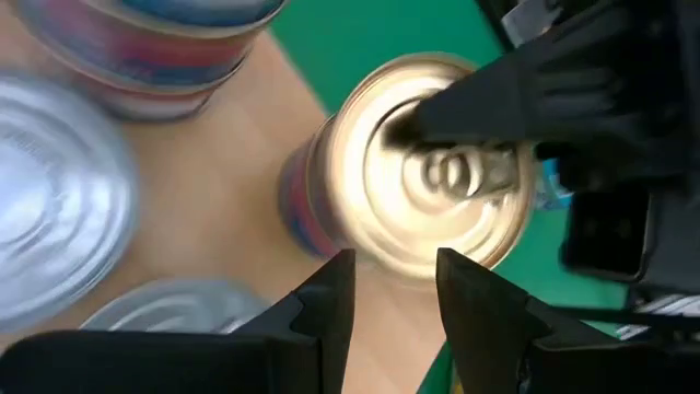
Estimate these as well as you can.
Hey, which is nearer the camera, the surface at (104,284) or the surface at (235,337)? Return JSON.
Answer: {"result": "surface at (235,337)"}
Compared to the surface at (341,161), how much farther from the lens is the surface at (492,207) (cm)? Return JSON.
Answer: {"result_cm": 2.0}
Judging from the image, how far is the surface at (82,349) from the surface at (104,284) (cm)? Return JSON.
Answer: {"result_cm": 12.9}
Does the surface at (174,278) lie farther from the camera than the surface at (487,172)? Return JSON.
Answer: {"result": true}
